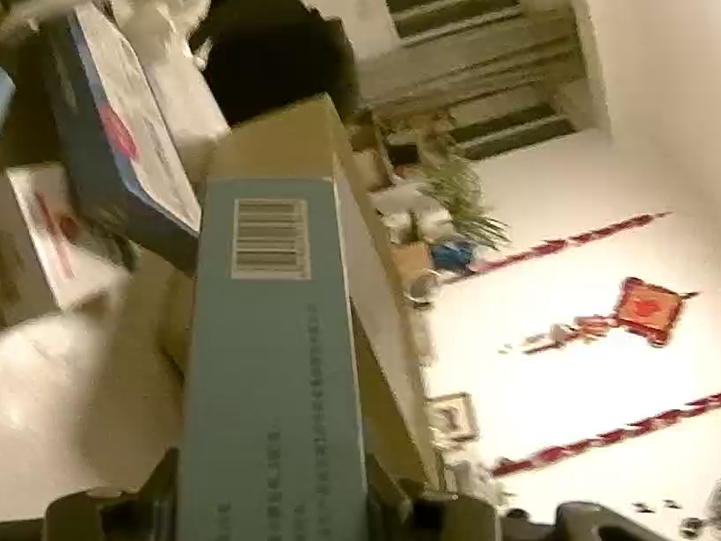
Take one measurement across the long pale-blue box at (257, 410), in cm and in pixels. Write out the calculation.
Actual size ≈ 3.5 cm
Edge pixels: (184, 410), (359, 410)
Size in the image = 359 − 184 = 175 px
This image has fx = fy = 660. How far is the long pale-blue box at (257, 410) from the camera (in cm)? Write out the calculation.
Depth = focal length × actual size / size in the image = 660 × 3.5 / 175 = 13.2 cm
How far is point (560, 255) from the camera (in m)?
3.45
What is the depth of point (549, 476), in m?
2.50
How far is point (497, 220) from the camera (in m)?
3.88
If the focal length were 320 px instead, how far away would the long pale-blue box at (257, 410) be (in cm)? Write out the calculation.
Depth = focal length × actual size / size in the image = 320 × 3.5 / 175 = 6.4 cm
